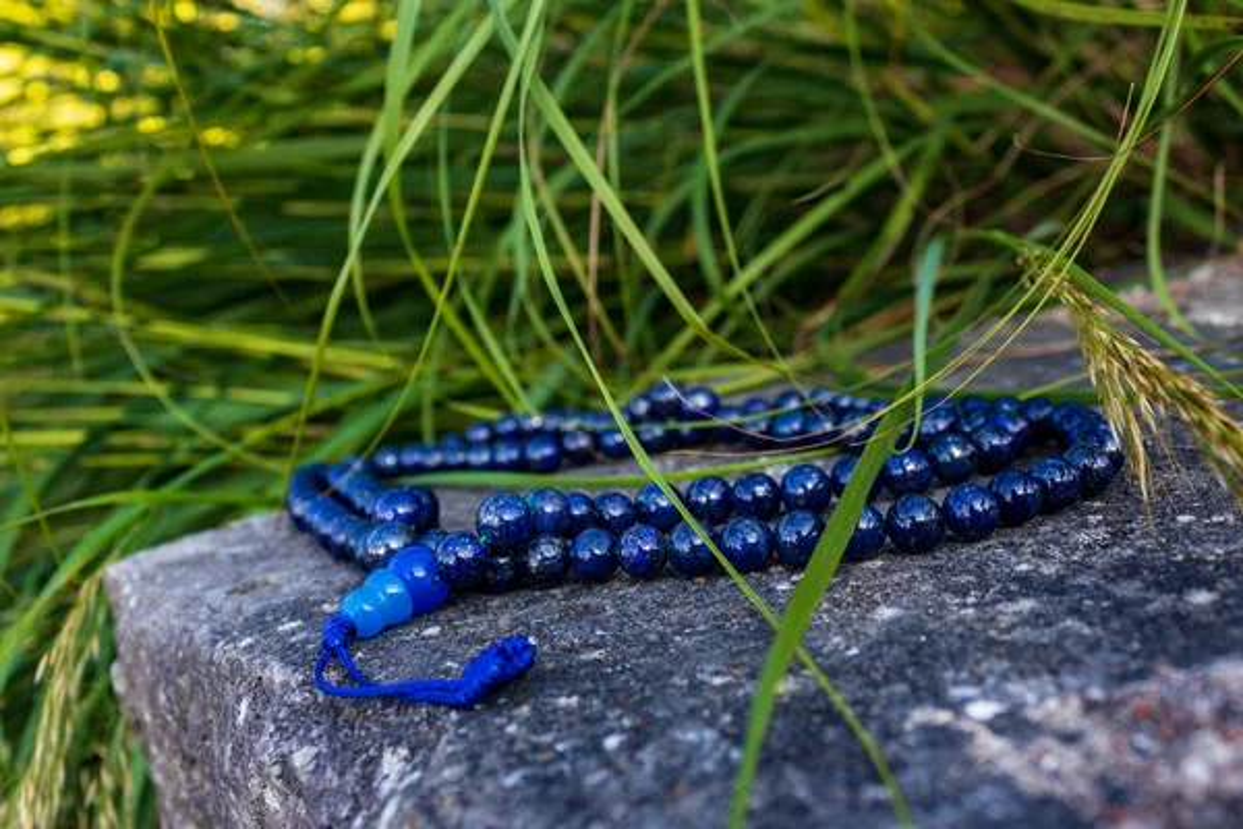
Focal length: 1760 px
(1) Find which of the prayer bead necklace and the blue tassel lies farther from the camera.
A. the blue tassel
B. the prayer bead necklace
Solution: B
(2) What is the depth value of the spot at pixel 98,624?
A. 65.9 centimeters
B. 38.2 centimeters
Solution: B
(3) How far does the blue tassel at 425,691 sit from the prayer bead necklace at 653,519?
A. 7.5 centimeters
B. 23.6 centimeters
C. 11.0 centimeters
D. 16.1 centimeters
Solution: A
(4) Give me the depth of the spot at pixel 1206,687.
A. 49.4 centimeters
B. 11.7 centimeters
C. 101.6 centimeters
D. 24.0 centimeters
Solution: D
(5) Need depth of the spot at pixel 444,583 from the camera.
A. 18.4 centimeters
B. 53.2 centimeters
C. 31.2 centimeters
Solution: C
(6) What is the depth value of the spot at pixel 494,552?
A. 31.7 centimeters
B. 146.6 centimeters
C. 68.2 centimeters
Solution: A
